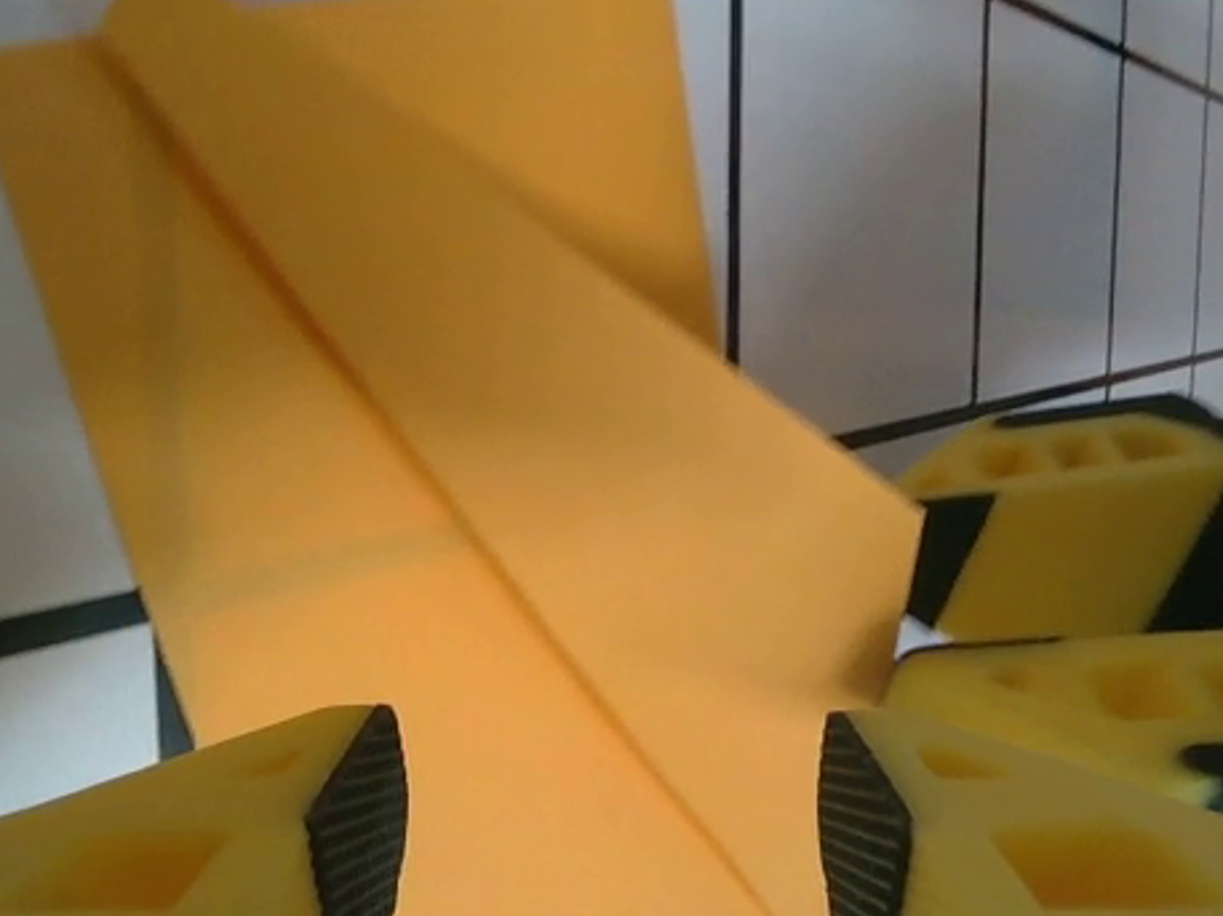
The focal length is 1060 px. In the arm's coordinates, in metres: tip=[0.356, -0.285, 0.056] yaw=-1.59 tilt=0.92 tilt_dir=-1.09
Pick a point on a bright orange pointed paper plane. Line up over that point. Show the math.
Bright orange pointed paper plane: at (436, 460)
Where the gripper would land: (317, 646)
Error right in the picture ≈ 0.017 m
Error up in the picture ≈ 0.020 m
Picture right, in the arm's axes = (cos(yaw), sin(yaw)) = (cos(-1.59), sin(-1.59)) = (-0.019, -1.000)
Picture up, in the arm's axes = (-sin(yaw), cos(yaw)) = (1.000, -0.019)
Move = error right · picture right + error up · picture up = 0.017 · (-0.019, -1.000) + 0.020 · (1.000, -0.019) = (0.020, -0.017) m
Goal = tip + move = (0.356, -0.285) + (0.020, -0.017) = (0.376, -0.302) m
Distance to move = √(0.020² + (-0.017)²) = 0.026 m
Already lined up (within 0.02 m)? 0.026 ≥ 0.02, so no
